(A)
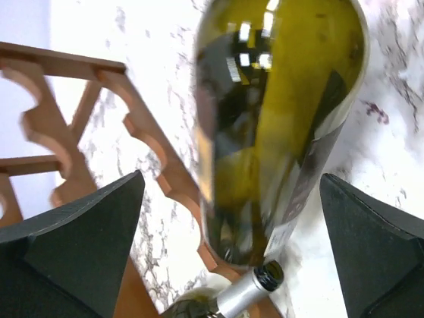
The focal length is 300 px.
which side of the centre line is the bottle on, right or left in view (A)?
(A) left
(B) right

B

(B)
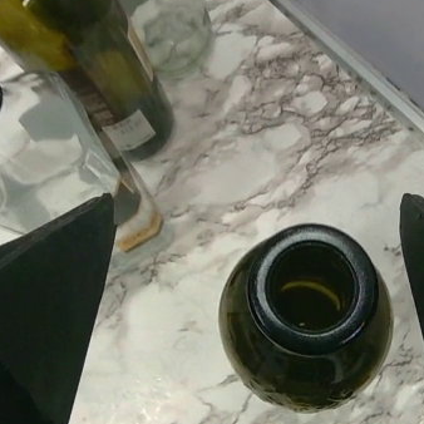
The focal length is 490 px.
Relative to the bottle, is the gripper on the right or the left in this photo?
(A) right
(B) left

A

